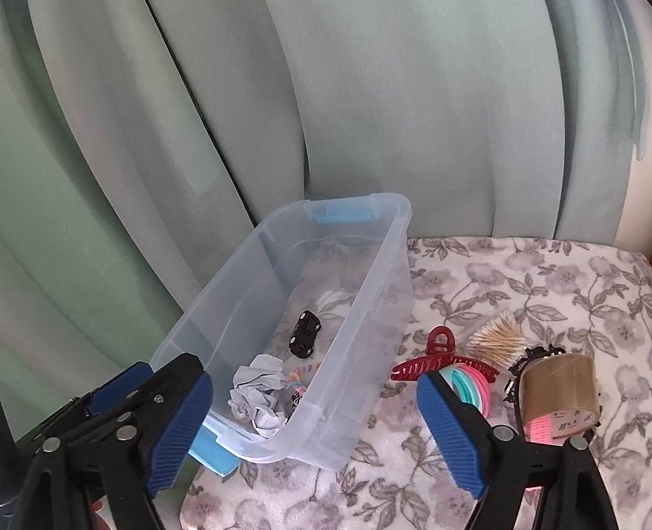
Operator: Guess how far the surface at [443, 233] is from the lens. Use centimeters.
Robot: The depth of the surface at [443, 233] is 46.4 cm.
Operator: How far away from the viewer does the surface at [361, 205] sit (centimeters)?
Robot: Relative to the camera, the surface at [361, 205] sits at a depth of 35.6 cm.
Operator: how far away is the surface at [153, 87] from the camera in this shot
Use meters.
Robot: From the viewpoint of this photo, the surface at [153, 87] is 0.275 m away.
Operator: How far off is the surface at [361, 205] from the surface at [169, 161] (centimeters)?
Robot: The straight-line distance between the surface at [169, 161] and the surface at [361, 205] is 25.4 cm.
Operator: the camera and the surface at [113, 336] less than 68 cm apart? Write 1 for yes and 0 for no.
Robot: 1
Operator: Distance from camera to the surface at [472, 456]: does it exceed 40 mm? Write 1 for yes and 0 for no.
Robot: 1
